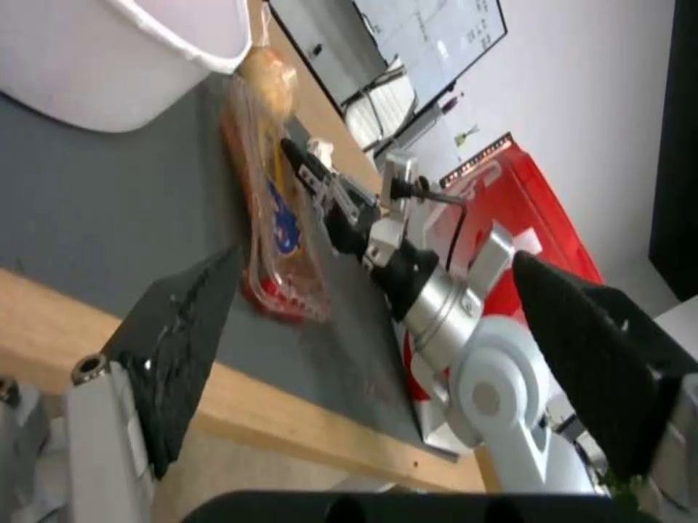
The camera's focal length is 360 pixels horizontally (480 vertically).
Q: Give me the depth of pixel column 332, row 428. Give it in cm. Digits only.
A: 32.9
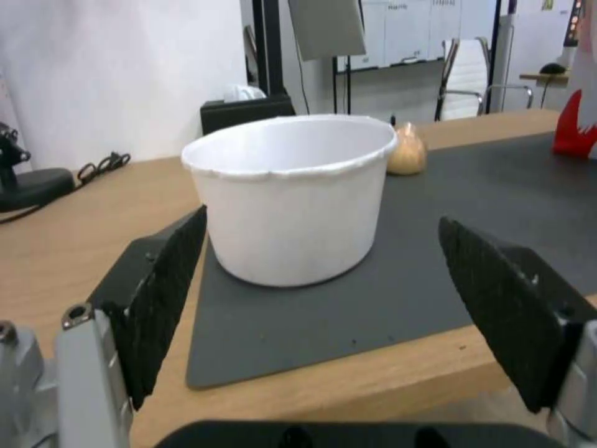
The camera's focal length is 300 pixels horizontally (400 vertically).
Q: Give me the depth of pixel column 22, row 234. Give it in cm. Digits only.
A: 43.2
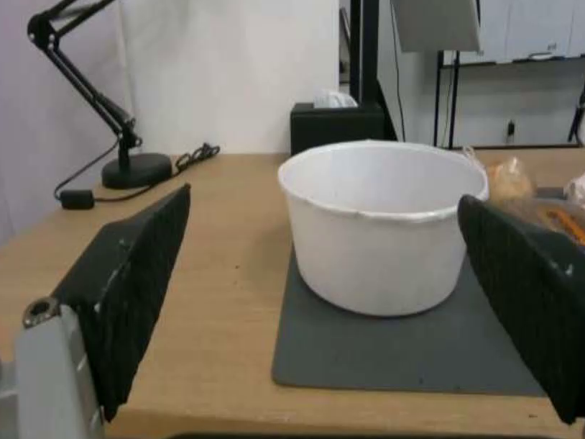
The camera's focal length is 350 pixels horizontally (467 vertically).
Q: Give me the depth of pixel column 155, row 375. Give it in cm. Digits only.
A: 30.5
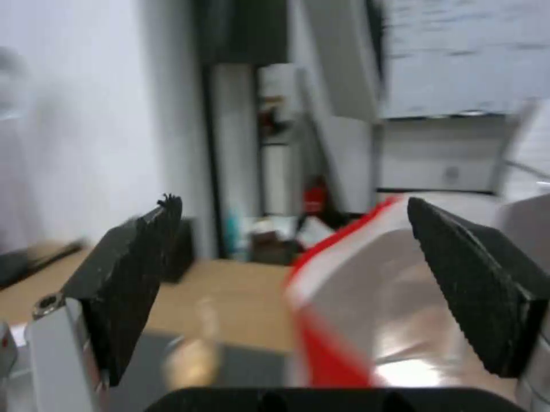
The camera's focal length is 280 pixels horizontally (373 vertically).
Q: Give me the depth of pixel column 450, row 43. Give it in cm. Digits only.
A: 224.0
